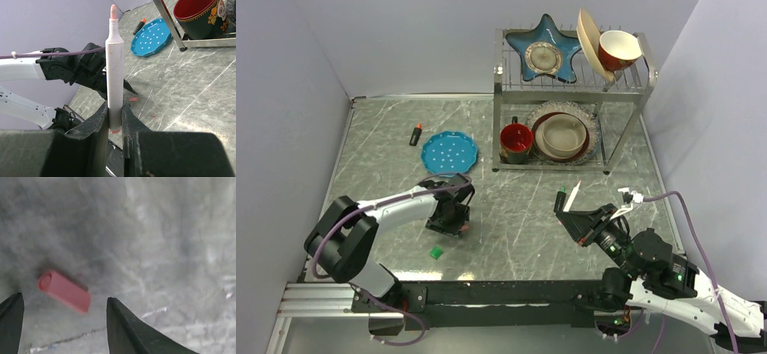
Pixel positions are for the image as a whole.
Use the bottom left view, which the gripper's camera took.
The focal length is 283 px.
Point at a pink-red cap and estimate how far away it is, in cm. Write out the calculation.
Position in the image: (64, 291)
Opposite edges: (60, 300), (71, 280)
Apparent span = √((71 - 60)² + (300 - 280)²) = 23 px
Real span ≈ 1.2 cm
Depth = focal length × real span / apparent span = 283 × 1.2 / 23 = 14.8 cm
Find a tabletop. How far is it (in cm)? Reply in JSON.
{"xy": [170, 201], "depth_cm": 12.4}
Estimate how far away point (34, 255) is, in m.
0.133
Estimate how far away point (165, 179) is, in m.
0.115
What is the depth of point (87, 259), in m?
0.141
